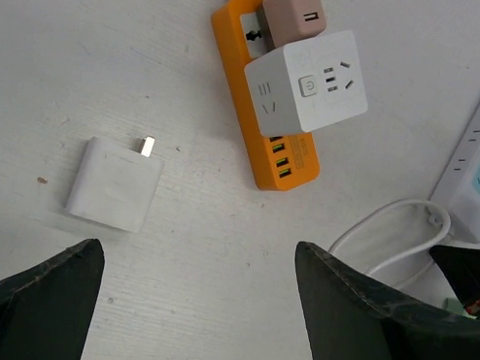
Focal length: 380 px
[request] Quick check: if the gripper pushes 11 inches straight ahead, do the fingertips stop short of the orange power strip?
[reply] no
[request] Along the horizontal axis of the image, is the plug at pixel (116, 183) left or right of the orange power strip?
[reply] left
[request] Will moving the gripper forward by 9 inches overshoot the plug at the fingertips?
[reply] yes
